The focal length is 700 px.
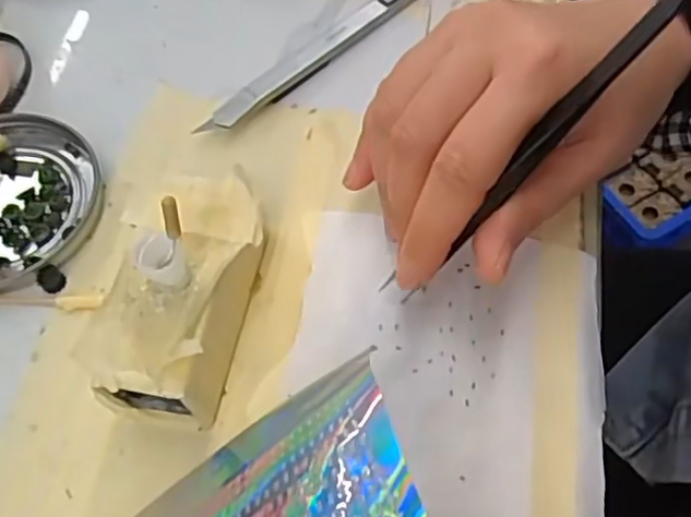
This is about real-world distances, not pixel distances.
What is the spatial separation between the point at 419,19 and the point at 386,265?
0.132 meters

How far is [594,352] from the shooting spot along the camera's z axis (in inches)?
9.63

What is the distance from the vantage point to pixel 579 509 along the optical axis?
0.218m

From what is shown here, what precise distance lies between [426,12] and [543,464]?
0.696 ft

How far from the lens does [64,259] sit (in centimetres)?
28.1

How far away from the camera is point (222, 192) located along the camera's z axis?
0.248m

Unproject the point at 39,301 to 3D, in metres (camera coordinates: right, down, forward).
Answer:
(-0.111, 0.016, 0.275)

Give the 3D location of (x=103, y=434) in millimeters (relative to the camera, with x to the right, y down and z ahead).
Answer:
(-80, 60, 248)

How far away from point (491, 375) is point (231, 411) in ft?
0.297

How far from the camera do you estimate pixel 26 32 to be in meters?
0.346

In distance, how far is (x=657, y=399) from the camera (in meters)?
0.389

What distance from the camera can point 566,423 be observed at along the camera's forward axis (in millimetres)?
231

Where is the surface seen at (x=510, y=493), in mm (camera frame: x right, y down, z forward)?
(55, 77, 219)

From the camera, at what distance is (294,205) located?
0.926ft

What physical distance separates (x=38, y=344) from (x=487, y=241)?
0.166 meters

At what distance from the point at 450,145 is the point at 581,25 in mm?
55

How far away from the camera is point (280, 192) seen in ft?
0.938

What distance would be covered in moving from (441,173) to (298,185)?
0.292 feet
